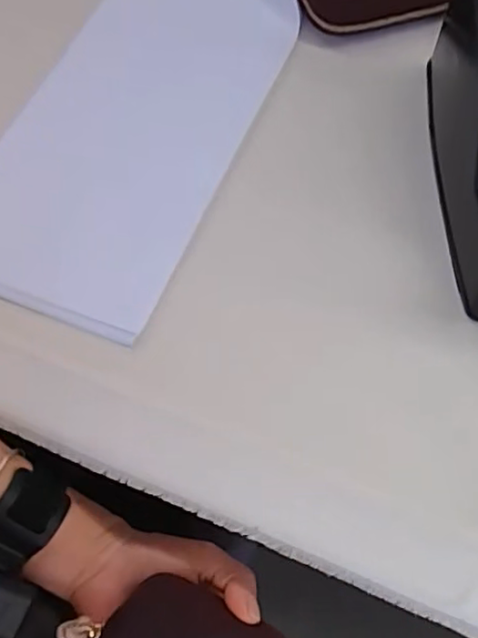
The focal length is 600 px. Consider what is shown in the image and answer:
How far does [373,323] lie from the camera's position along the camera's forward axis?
36.0cm

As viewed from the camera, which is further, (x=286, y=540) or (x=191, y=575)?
(x=191, y=575)

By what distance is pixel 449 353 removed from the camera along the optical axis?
341 mm

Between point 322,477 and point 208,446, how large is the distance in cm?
6.4

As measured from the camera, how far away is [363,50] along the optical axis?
461mm

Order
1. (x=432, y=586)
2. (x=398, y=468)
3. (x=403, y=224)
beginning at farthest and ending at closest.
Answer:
(x=403, y=224)
(x=398, y=468)
(x=432, y=586)

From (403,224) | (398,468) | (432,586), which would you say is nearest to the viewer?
(432,586)

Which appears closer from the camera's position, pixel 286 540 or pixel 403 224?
pixel 286 540

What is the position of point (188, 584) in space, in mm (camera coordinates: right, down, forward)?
(-29, 156, 335)

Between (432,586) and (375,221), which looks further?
(375,221)

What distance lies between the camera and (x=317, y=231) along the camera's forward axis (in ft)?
1.280

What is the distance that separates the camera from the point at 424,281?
368 mm

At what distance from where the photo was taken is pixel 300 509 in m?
0.305

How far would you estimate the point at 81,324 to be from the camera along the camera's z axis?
366 mm

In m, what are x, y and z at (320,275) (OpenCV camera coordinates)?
(0.052, -0.024, 0.378)

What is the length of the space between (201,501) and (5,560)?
112 millimetres

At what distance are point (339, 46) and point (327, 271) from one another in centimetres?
18.4

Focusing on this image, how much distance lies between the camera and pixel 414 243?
1.261 ft

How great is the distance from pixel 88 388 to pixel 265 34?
28.1 centimetres

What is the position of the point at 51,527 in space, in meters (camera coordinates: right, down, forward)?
(-0.104, 0.119, 0.337)

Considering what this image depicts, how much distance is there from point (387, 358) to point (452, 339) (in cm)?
3.9

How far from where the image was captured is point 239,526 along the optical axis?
0.304 meters

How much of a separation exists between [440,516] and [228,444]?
0.394 ft
